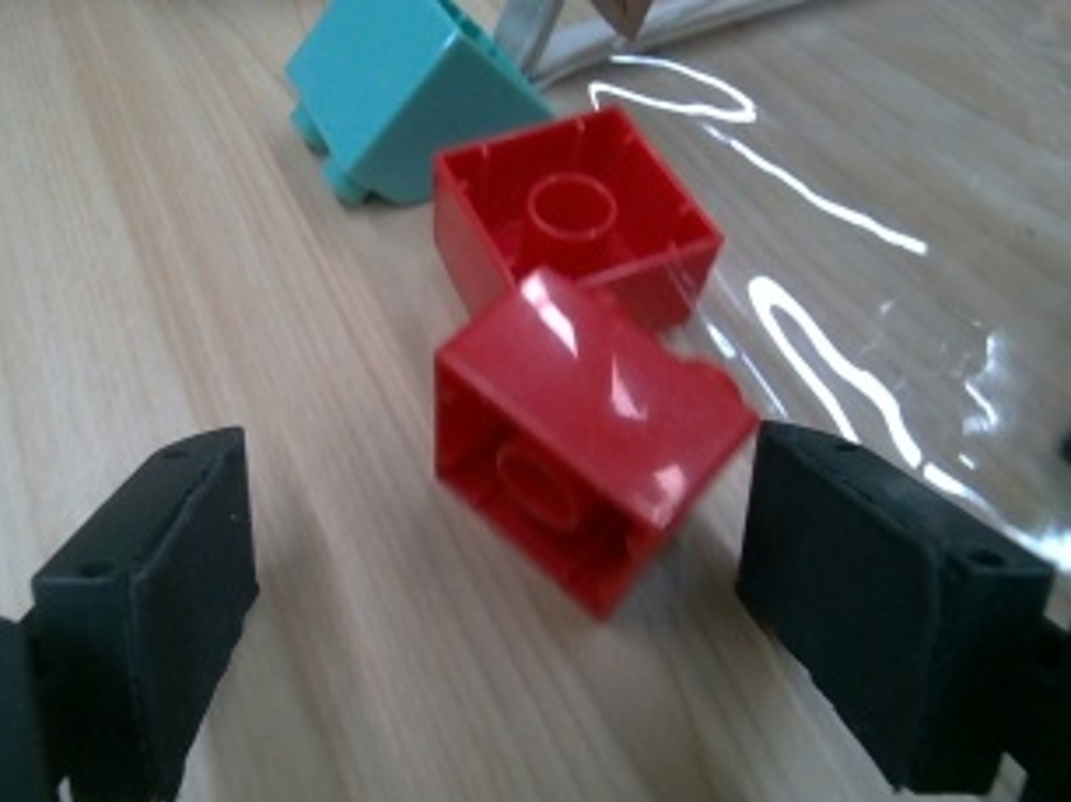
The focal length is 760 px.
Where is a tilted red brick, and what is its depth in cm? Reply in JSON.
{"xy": [579, 429], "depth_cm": 8.1}
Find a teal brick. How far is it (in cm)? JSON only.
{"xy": [407, 78], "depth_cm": 11.9}
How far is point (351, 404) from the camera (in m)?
0.118
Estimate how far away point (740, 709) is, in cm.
9.6
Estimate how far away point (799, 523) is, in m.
0.079
